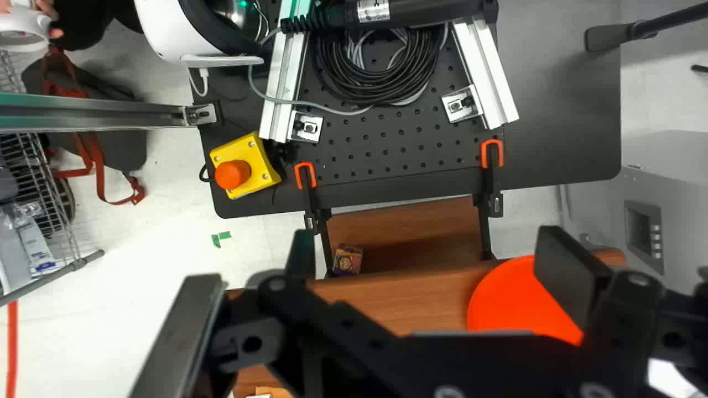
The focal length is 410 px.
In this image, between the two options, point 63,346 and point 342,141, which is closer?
point 342,141

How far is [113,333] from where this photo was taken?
1579 mm

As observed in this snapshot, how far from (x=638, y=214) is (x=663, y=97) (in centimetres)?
46.5

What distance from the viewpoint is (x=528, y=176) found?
57.4 centimetres

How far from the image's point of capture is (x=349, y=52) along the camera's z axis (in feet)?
1.81

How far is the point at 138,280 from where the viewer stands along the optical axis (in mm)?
1514

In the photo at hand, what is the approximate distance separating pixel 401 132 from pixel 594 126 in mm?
259

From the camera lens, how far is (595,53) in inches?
20.79

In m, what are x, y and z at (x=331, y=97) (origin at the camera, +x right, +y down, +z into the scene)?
(-0.036, -0.146, 0.574)

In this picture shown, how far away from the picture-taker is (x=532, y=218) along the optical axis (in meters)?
1.27

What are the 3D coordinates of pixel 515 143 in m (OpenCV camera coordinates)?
(0.221, -0.079, 0.564)

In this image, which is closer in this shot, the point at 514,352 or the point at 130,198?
the point at 514,352

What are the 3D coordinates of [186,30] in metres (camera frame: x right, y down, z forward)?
(-0.197, -0.198, 0.471)

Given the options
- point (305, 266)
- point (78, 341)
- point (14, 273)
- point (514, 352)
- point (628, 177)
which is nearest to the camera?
point (514, 352)

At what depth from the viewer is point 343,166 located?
597mm

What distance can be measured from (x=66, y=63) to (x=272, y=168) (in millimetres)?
946

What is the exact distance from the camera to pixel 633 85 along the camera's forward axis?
109.8 cm

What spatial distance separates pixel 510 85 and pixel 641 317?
0.51m

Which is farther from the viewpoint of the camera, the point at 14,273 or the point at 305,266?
the point at 14,273

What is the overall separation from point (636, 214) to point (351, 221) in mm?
676

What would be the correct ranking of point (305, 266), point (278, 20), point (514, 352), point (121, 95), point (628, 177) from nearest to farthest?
point (514, 352)
point (305, 266)
point (278, 20)
point (628, 177)
point (121, 95)

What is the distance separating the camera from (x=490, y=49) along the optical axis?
1.693 ft

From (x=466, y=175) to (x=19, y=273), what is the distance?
1461mm
